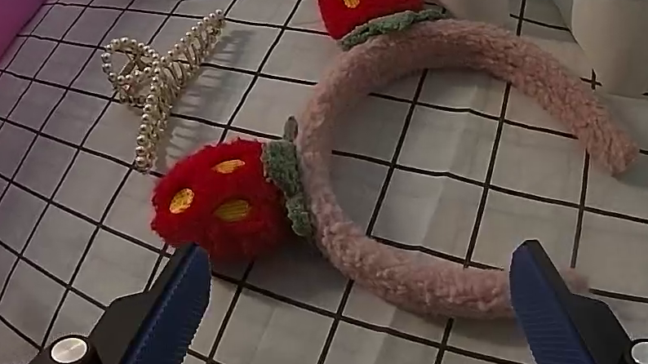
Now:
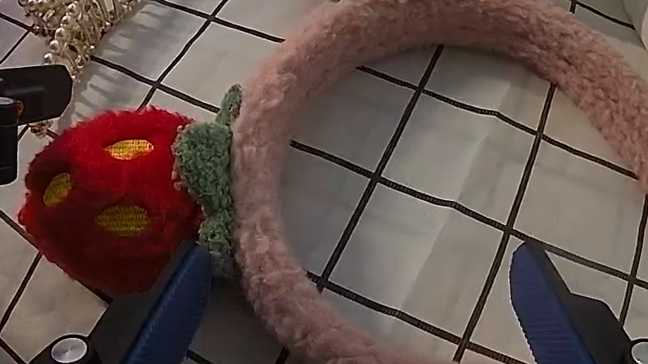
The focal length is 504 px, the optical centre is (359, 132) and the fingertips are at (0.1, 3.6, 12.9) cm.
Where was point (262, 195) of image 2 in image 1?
[321, 181]
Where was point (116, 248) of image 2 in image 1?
[230, 229]
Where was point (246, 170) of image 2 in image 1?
[309, 167]
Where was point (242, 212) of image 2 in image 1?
[310, 192]
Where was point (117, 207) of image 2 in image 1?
[227, 203]
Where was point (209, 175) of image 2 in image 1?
[286, 172]
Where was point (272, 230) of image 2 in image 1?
[331, 200]
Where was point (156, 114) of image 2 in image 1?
[241, 142]
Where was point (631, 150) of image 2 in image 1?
[567, 119]
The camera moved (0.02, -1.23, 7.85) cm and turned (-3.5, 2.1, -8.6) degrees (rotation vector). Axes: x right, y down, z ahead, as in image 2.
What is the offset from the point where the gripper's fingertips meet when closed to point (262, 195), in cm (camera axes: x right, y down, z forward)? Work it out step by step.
In image 1: (321, 181)
Lens distortion: small
Corrected for the turn = (321, 181) rotated by (3.5, -2.1, 8.6) degrees = (298, 143)
Parallax in y = 143 − 195 = -52 px
Pixels from centre = 143 − 132 = 11 px
Depth = (focal length × move down − pixels from centre × move ahead) / parallax = (504 × (-1.23) − 11 × 7.85) / (-52) = (-619.92 − 86.35) / (-52) = -706.27 / (-52) = 13.6 cm
Right of the camera = (x − centre x) × depth / focal length = (262 − 359) × 13.6 / 504 = -2.6 cm
Down from the camera = (y − centre y) × depth / focal length = (195 − 132) × 13.6 / 504 = 1.7 cm
Offset = (right, down, depth) − fingertips = (-2.6, 1.7, 13.6) − (0.1, 3.6, 12.9) = (-2.7, -1.9, 0.7) cm
Would the fingertips close on that exact spot? maybe
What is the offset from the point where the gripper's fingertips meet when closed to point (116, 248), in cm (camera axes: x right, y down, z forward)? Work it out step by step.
In image 1: (230, 229)
Lens distortion: too large to triangulate
Estimated depth ≈ 11.9 cm
Right of the camera ≈ -6.4 cm
Down from the camera ≈ 3.0 cm
Offset = (right, down, depth) − fingertips = (-6.4, 3.0, 11.9) − (0.1, 3.6, 12.9) = (-6.5, -0.6, -1.0) cm
Would the fingertips close on that exact spot? no
